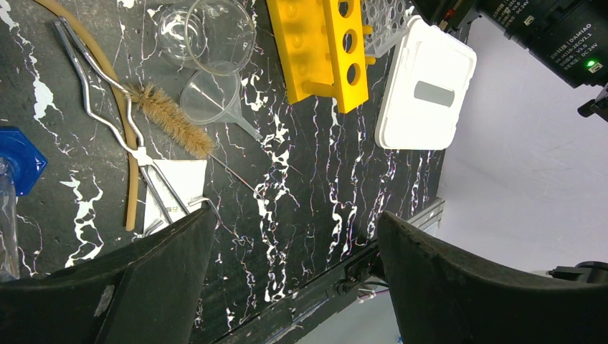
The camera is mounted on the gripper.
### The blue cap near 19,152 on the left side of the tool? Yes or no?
Yes

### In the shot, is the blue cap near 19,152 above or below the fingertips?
Above

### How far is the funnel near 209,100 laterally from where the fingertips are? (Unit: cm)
left: 8.7

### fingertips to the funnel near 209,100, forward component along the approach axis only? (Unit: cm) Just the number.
17.6

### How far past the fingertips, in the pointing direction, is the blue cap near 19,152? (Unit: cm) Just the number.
7.2

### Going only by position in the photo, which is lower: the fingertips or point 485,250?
Point 485,250

